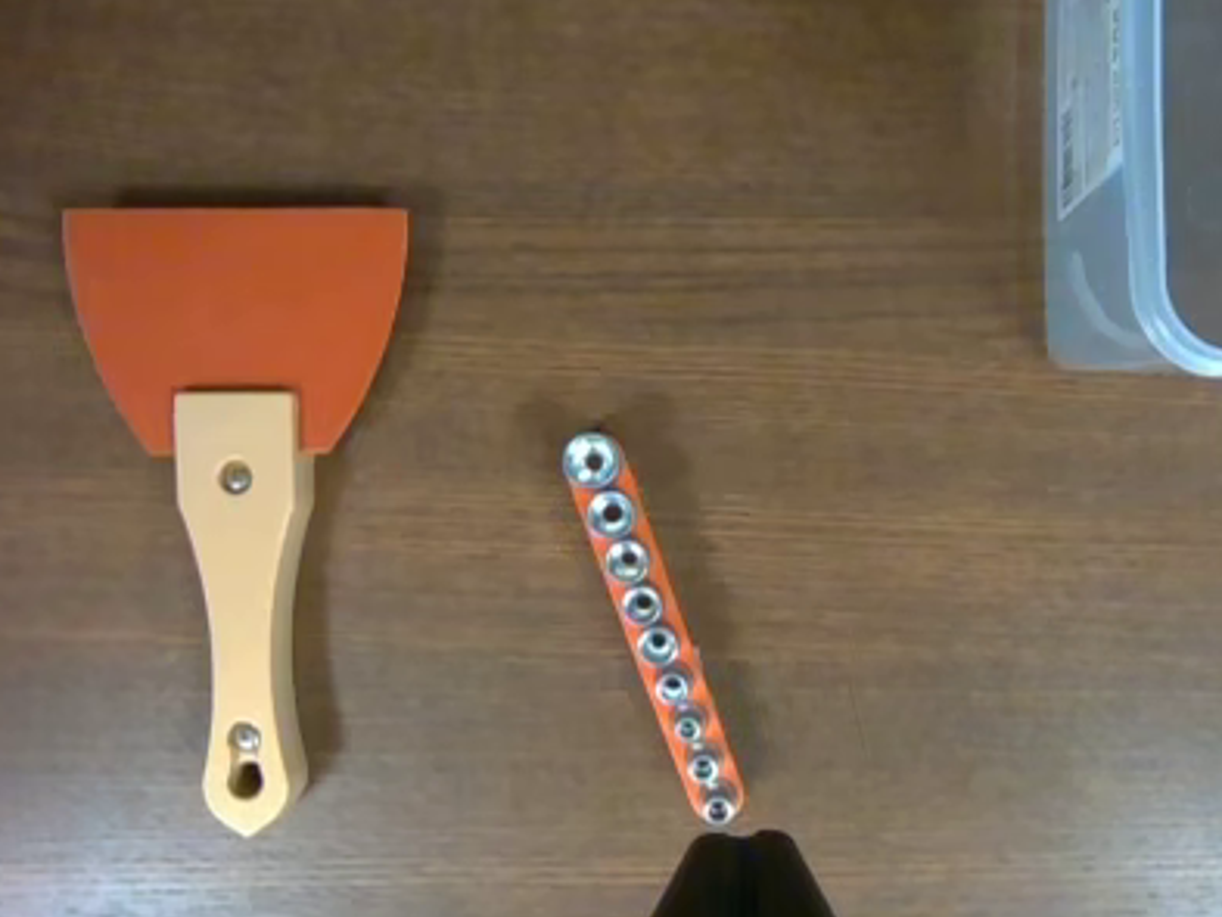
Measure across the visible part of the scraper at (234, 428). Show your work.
Real span ≈ 17.9 cm
Edge pixels: (234, 209), (234, 828)
Span in pixels = 828 - 209 = 619 px
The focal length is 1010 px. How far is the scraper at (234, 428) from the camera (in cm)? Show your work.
Distance from the camera = focal length * real span / span in pixels = 1010 * 17.9 / 619 = 29.2 cm
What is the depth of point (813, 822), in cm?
31.4
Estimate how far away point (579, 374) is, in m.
0.306
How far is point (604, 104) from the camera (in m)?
0.303
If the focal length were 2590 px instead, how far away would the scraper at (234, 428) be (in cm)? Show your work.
Distance from the camera = focal length * real span / span in pixels = 2590 * 17.9 / 619 = 74.9 cm
